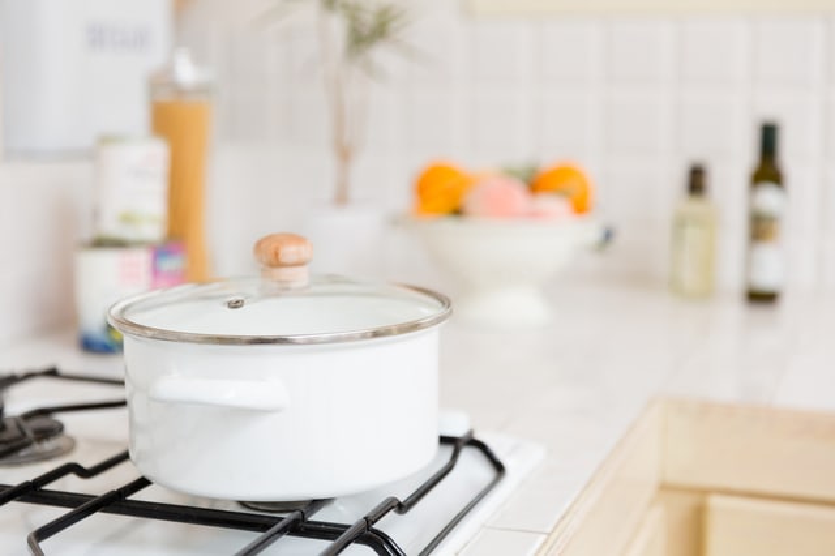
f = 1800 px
The span of the white enamel pot at x=281, y=380 from edge to edge is 0.2 m.
Measured point to point, the fruit bowl at x=504, y=262 and the white enamel pot at x=281, y=380 are 0.7 m apart.
Measured end to end, the glass canister is approximately 0.3 m.
The camera sees the glass canister at a depth of 2.1 m.
